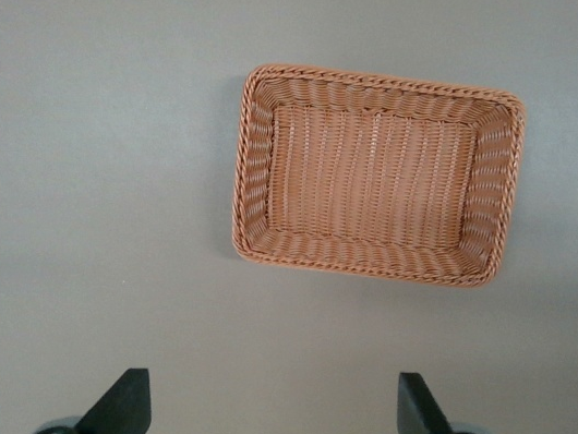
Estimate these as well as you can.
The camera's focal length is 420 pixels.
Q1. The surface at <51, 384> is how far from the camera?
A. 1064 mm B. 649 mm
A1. B

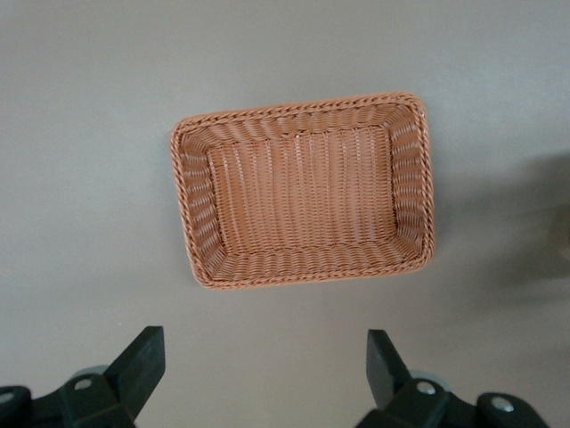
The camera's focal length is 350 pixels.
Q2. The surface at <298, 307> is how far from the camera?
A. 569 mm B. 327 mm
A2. A

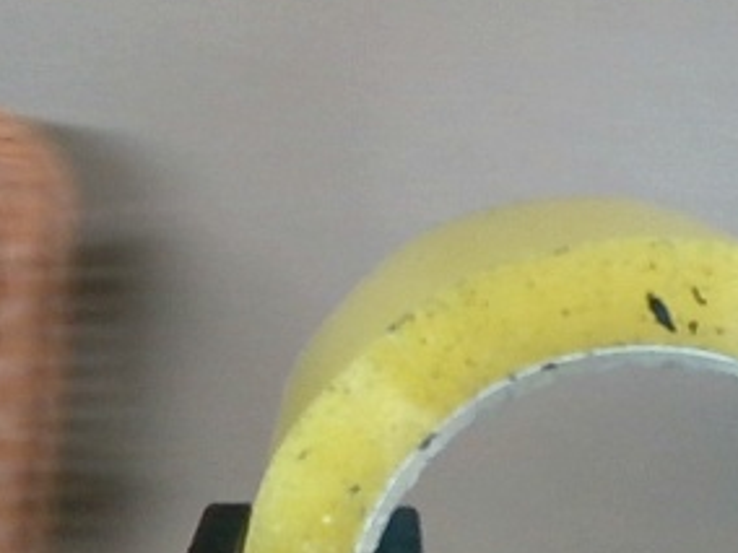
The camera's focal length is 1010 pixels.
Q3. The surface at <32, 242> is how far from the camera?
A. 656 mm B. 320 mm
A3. B

